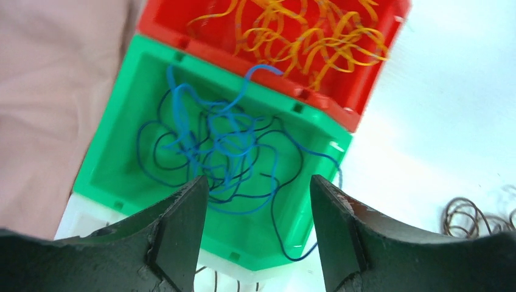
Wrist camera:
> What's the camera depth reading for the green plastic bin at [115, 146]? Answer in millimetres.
195
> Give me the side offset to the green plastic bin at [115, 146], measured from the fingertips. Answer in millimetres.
left by 107
